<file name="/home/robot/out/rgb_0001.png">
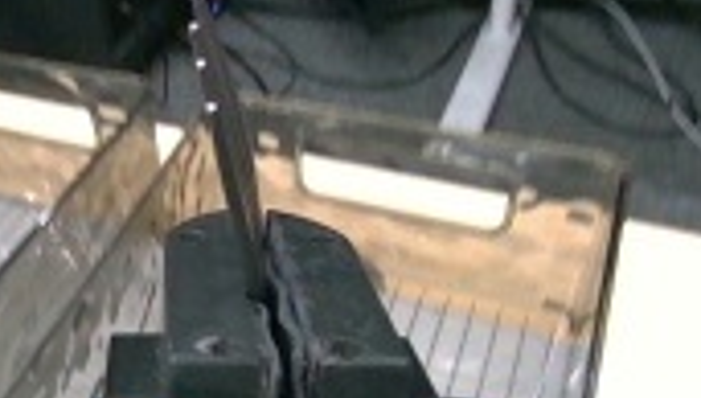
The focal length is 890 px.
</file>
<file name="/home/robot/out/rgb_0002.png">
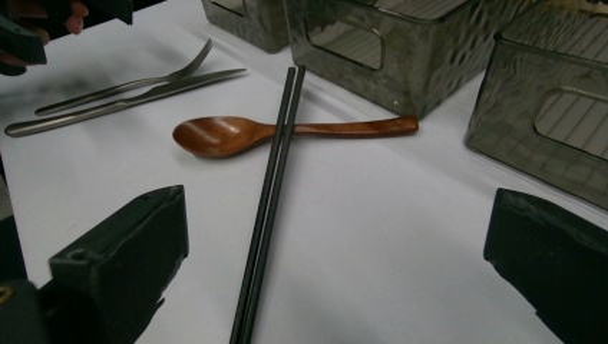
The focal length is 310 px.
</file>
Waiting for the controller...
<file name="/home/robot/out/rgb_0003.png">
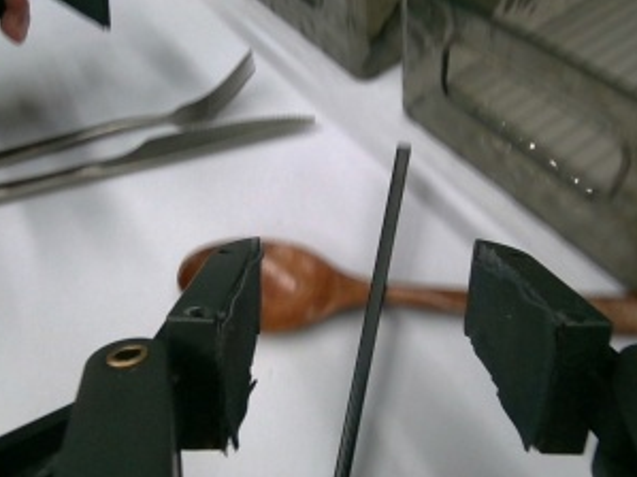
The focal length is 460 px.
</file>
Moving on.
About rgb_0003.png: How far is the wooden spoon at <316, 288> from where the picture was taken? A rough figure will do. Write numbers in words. one hundred eighty-three millimetres
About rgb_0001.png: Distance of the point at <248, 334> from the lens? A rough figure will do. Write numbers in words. eighty millimetres
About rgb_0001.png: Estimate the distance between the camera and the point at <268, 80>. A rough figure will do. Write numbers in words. one thousand six hundred seventy-eight millimetres
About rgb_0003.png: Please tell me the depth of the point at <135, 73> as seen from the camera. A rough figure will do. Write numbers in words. three hundred ten millimetres
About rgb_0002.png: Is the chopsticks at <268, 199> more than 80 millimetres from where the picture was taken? yes
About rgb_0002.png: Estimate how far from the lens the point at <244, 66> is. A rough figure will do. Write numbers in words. three hundred twenty-seven millimetres
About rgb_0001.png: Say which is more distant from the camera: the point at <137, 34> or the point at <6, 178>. the point at <137, 34>
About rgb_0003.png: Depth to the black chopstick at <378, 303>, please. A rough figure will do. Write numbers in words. one hundred seventy-six millimetres
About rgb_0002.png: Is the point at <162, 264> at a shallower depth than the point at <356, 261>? yes
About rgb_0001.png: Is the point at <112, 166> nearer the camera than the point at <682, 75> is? yes
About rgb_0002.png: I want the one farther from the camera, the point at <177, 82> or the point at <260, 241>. the point at <177, 82>
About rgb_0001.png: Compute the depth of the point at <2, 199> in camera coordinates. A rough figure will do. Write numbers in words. four hundred fourteen millimetres
